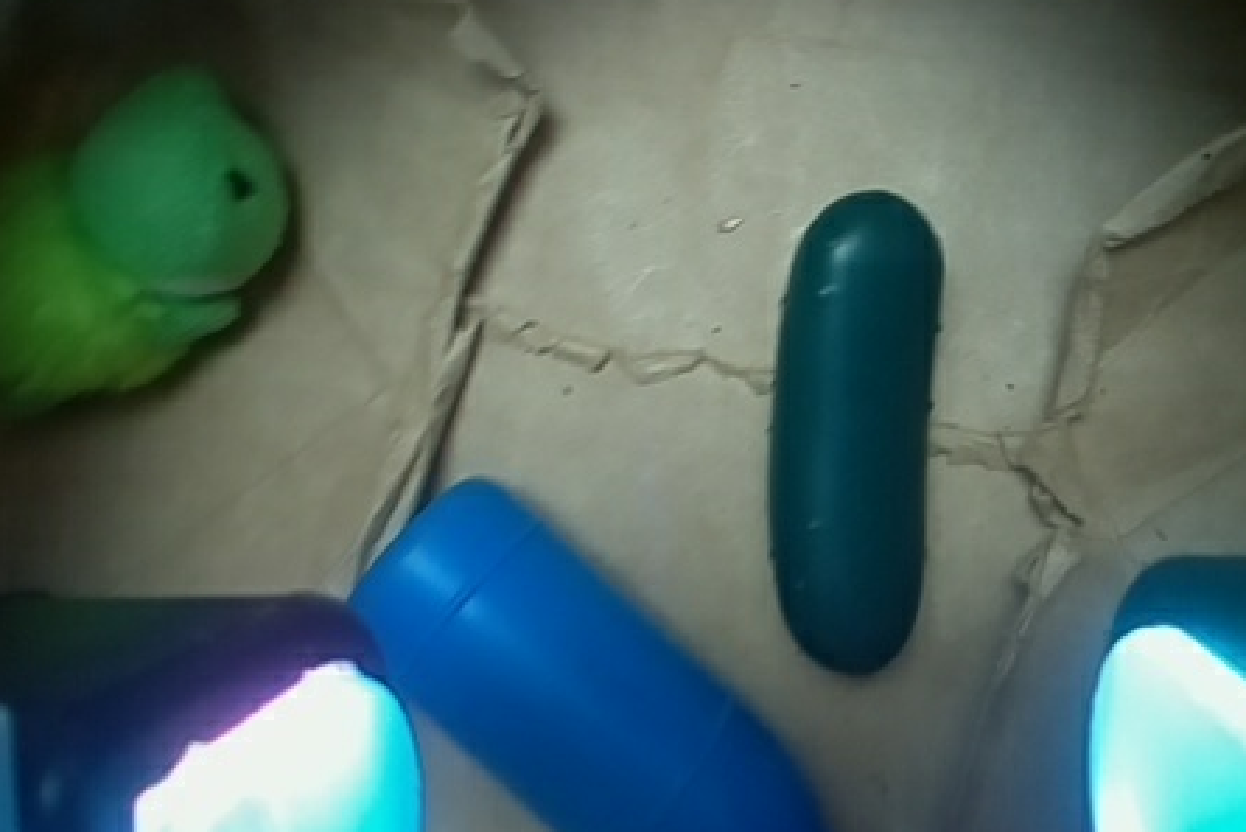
The pickle is approximately 0.9 inches in width.
From one end to the other, the pickle is roughly 2.8 inches.
The real-world distance between the green plush toy seen at (113, 250) and the pickle seen at (855, 430) is approximately 4.7 inches.
In camera coordinates, the blue bottle has a depth of 5.1 inches.
The green plush toy appears at a camera distance of 5.6 inches.
